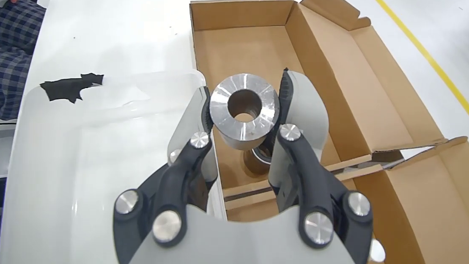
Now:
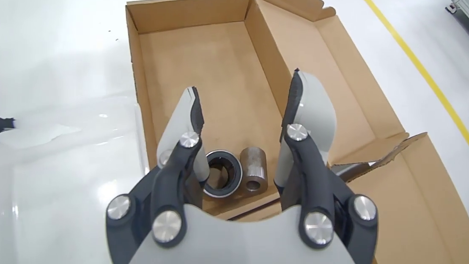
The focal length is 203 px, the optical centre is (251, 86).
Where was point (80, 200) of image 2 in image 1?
[134, 165]
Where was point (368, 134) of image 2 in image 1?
[406, 138]
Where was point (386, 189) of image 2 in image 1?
[426, 189]
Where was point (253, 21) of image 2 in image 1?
[294, 25]
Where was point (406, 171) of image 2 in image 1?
[445, 178]
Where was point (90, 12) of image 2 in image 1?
[155, 11]
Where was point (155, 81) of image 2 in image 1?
[206, 70]
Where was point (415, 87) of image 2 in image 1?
[451, 112]
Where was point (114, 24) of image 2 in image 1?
[174, 22]
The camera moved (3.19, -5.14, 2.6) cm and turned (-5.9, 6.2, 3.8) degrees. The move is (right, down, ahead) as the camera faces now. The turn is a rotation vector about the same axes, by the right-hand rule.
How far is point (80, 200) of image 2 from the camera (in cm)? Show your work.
In image 1: (134, 165)
Lens distortion: too large to triangulate
Depth: about 24.3 cm
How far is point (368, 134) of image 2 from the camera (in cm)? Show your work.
In image 1: (406, 138)
Lens distortion: too large to triangulate
Depth: about 38.1 cm
